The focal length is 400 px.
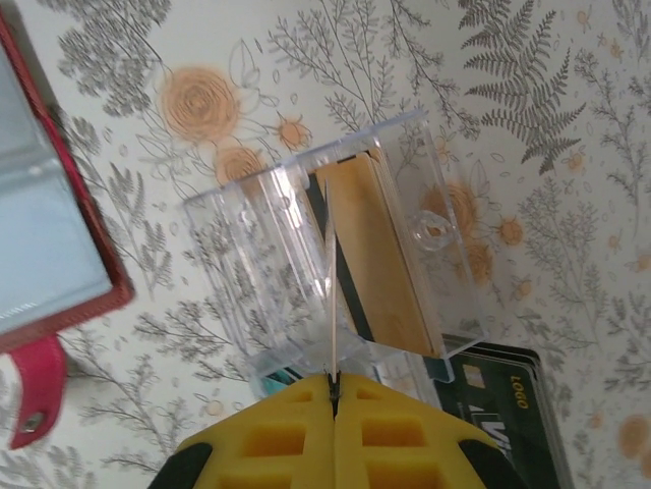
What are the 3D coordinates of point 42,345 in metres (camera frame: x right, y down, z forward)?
(-0.146, 0.052, 0.200)

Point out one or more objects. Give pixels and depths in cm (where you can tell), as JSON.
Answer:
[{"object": "clear stand", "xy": [265, 234]}, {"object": "tan-gold card", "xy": [381, 256], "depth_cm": 16.1}, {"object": "black card", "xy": [498, 391], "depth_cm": 16.7}, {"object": "thin card", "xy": [331, 295]}]

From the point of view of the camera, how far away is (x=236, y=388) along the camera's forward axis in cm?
23.6

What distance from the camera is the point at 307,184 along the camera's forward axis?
6.99 inches

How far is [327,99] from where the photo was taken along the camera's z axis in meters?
0.240

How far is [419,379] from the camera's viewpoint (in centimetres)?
27.4

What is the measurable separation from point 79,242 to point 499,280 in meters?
0.270

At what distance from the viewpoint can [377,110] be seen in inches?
9.90

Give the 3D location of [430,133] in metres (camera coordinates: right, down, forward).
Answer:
(0.068, -0.073, 0.265)

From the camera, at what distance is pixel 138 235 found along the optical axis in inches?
8.39

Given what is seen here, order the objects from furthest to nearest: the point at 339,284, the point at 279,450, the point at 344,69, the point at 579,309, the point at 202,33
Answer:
the point at 579,309
the point at 344,69
the point at 202,33
the point at 339,284
the point at 279,450

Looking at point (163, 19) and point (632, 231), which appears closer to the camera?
point (163, 19)

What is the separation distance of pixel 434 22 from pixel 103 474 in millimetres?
337

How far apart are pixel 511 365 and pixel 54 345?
0.219m

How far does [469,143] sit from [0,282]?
283mm

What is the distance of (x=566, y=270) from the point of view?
312 mm

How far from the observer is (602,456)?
342mm

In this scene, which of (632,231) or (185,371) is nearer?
(185,371)
